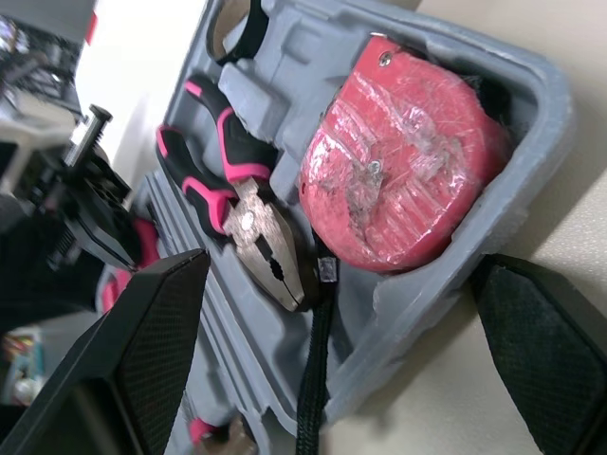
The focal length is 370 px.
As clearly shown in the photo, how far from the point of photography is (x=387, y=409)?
107 millimetres

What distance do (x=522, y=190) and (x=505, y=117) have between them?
0.02 meters

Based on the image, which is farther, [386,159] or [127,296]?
[386,159]

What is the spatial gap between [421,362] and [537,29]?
3.51 inches

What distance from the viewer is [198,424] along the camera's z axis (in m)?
0.15

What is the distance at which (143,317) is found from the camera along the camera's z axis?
6.4 cm

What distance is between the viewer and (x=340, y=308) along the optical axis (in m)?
0.12

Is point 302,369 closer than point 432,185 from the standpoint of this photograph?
No

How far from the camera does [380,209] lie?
0.302 feet

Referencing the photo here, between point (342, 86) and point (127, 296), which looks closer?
point (127, 296)

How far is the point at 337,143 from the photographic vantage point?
105 millimetres

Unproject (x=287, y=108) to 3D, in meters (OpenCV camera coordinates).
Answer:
(-0.007, -0.046, 0.144)

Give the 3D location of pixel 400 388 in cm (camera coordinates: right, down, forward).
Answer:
(2.7, 4.6, 10.5)

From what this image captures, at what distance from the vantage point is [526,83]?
0.07m

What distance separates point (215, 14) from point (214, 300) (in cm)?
15.1

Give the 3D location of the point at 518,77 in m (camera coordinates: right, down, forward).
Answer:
(0.044, -0.031, 0.075)

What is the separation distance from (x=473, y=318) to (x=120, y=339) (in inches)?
3.17

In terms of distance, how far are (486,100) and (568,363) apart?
0.06 m

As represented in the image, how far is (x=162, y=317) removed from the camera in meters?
0.07

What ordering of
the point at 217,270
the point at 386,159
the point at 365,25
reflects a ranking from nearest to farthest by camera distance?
the point at 386,159 < the point at 365,25 < the point at 217,270

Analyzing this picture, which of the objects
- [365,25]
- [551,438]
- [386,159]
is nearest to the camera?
[551,438]

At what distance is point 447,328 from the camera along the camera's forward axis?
0.10 meters

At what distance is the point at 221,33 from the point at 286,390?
0.18m
